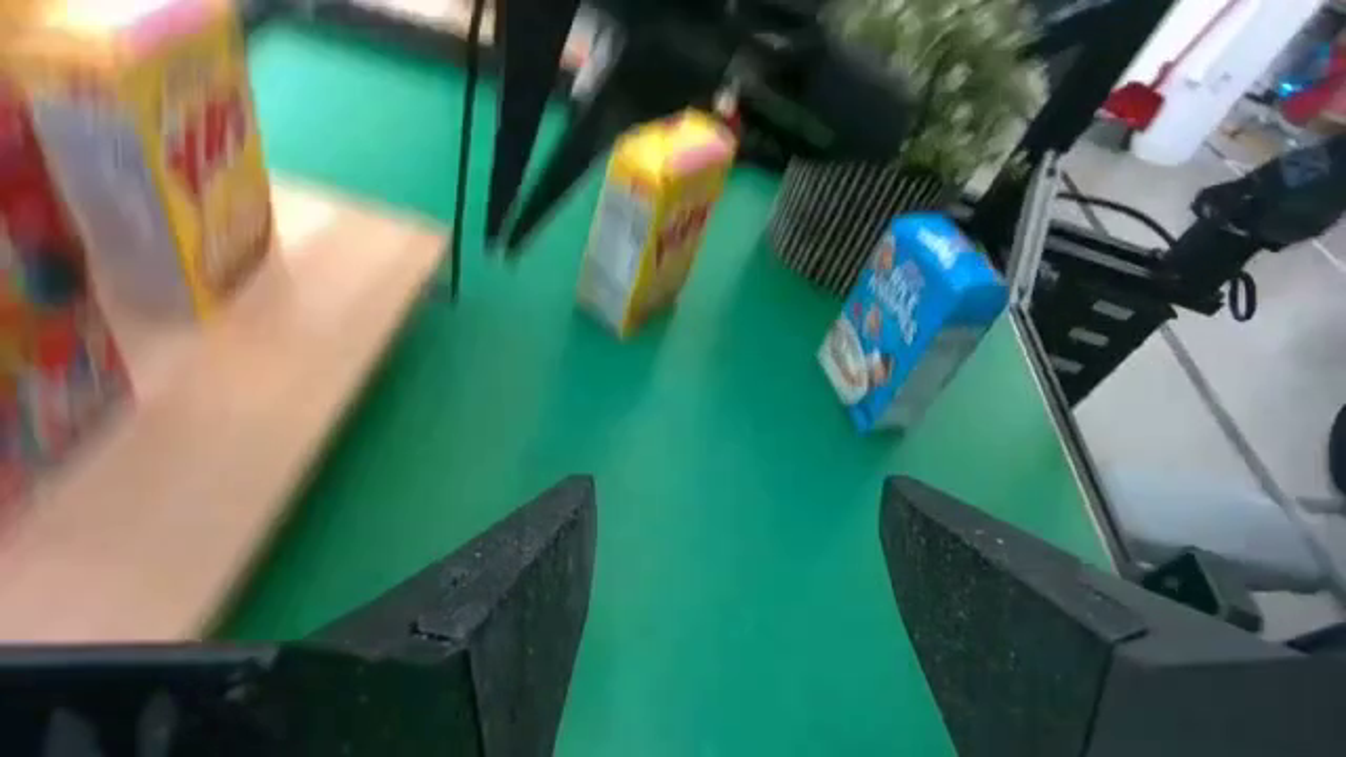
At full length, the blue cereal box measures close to 0.126m.
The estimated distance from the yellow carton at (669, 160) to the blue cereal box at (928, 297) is 0.165m.
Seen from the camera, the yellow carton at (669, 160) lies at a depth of 0.376m.
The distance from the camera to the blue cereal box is 0.387m.
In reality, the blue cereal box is 0.080m wide.
